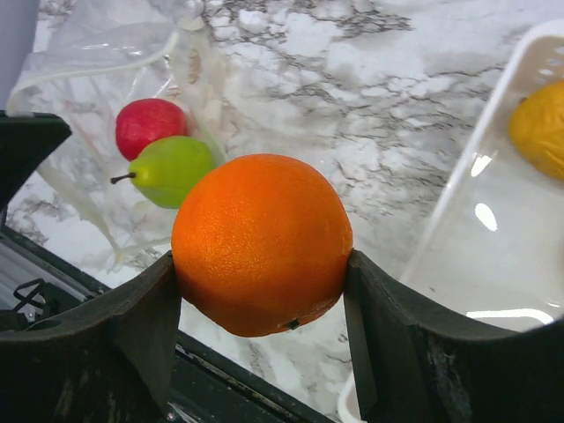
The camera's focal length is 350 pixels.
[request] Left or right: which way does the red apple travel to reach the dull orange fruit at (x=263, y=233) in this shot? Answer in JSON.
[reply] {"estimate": "right"}
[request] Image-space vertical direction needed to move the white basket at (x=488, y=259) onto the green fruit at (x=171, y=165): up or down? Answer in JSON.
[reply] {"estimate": "up"}
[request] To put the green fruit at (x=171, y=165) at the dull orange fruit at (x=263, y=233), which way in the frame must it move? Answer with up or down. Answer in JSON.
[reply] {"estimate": "down"}
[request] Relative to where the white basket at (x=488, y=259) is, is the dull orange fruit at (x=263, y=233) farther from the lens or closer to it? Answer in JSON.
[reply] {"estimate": "closer"}
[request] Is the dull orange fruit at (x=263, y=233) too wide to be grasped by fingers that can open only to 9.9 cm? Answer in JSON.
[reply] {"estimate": false}
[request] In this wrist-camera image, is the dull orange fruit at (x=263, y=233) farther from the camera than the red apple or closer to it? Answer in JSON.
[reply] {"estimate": "closer"}
